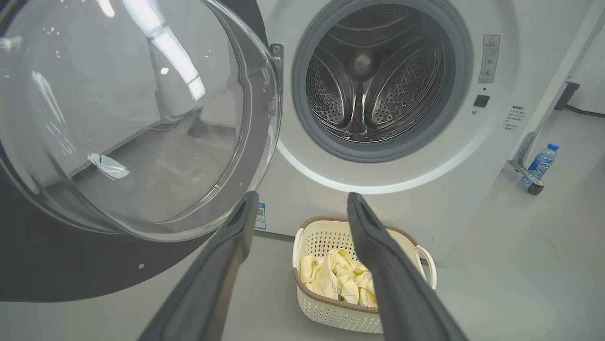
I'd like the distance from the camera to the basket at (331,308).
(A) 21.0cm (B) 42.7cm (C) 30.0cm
B
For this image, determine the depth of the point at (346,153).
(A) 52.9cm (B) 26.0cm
A
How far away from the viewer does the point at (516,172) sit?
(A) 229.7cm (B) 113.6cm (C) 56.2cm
B
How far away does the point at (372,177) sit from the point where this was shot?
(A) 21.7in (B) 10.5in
A
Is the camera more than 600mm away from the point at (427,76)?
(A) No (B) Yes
A
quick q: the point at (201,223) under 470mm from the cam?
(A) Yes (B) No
A
